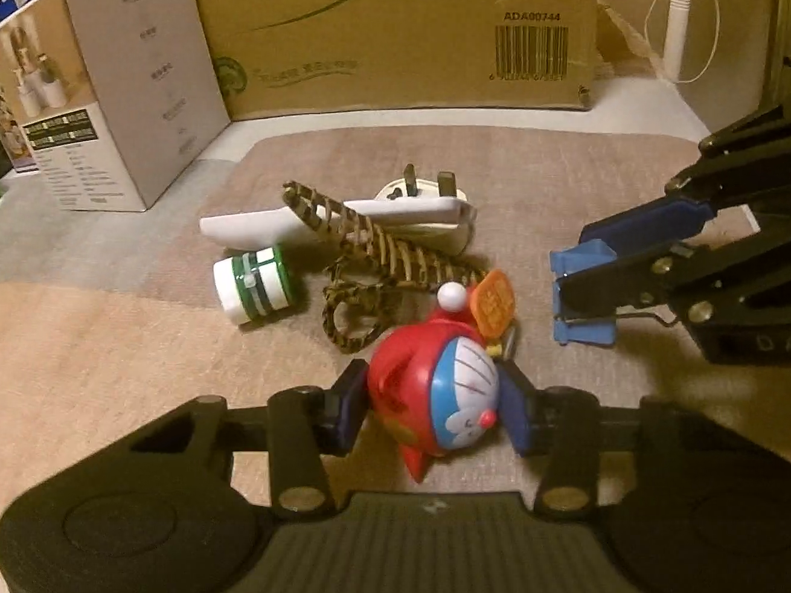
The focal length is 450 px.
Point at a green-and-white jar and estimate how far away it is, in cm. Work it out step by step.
Position in the image: (253, 285)
Opposite edges: (242, 253), (264, 317)
Size in pixels = √((264 - 242)² + (317 - 253)²) = 68 px
Actual size ≈ 3.0 cm
Depth = focal length × actual size / size in pixels = 450 × 3.0 / 68 = 19.9 cm
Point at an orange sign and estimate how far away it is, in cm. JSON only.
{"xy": [494, 301], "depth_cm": 16.0}
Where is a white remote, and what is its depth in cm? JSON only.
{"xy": [256, 227], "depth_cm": 20.1}
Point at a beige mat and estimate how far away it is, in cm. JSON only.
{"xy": [144, 349], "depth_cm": 19.3}
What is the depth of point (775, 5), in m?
0.532
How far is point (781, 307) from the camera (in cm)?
8.4
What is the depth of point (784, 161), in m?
0.120
